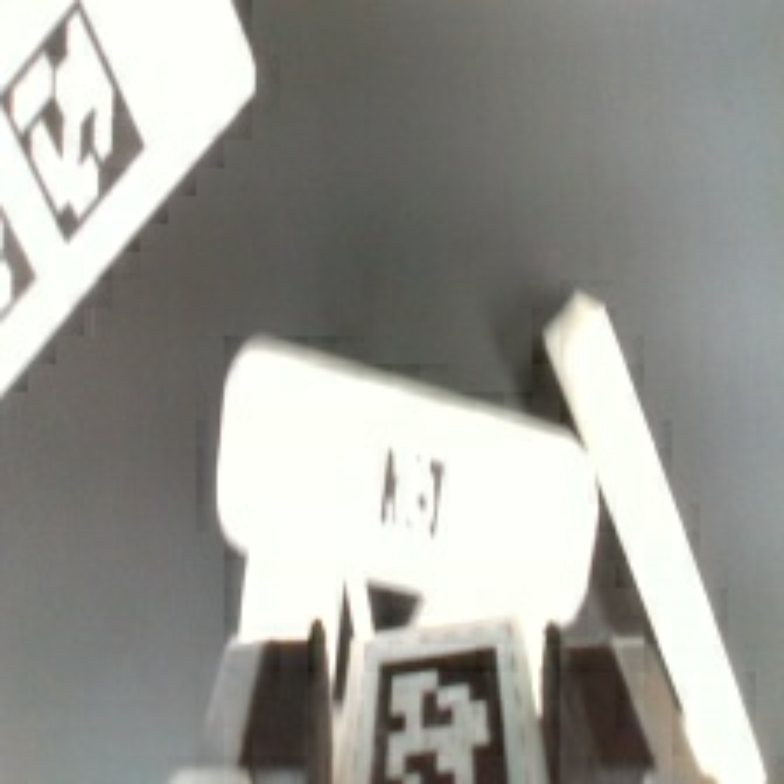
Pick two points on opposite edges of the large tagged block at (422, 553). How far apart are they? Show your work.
Actual size ≈ 12.1 cm
Edges: (219, 494), (578, 599)
Apparent size = √((578 − 219)² + (599 − 494)²) = 374 px
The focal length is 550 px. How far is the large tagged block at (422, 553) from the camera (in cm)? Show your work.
Depth = focal length × actual size ÷ apparent size = 550 × 12.1 ÷ 374 = 17.8 cm
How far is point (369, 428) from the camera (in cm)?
17.7
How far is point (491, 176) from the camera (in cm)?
26.0
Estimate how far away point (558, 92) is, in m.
0.258
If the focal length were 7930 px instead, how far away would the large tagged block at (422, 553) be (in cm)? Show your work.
Depth = focal length × actual size ÷ apparent size = 7930 × 12.1 ÷ 374 = 256.6 cm
